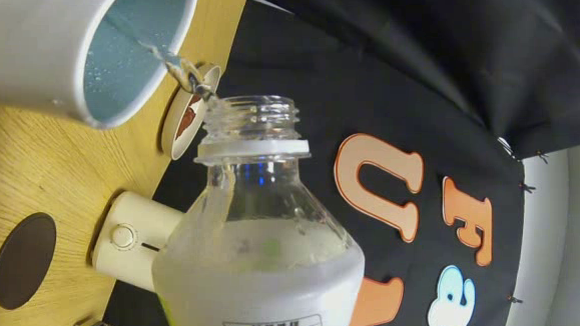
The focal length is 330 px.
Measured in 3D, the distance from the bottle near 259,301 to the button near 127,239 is 13.8 inches.
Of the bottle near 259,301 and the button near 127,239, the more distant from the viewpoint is the button.
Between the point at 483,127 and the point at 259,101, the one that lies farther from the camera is the point at 483,127.
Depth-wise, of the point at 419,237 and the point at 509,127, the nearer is the point at 419,237.
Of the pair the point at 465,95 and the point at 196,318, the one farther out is the point at 465,95.
